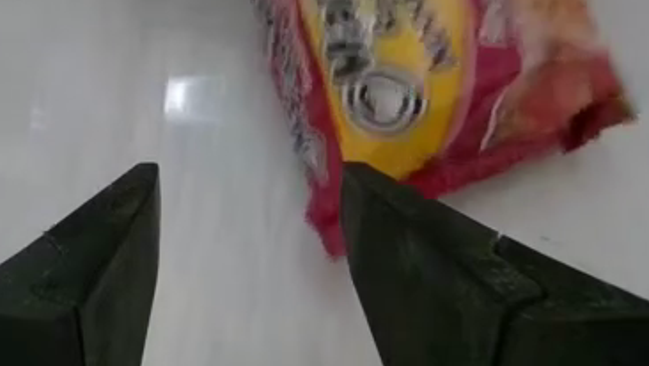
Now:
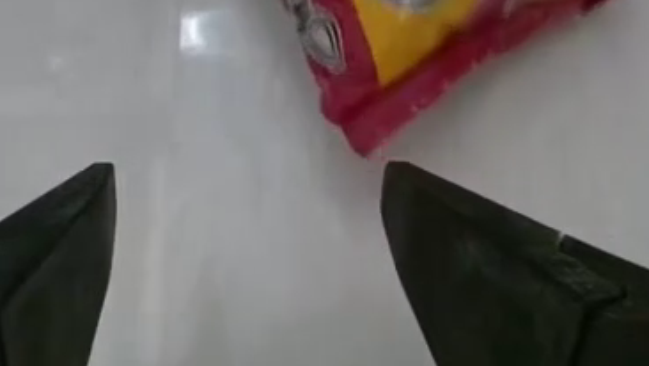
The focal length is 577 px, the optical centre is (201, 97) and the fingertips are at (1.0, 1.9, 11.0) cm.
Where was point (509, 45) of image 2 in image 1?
[488, 174]
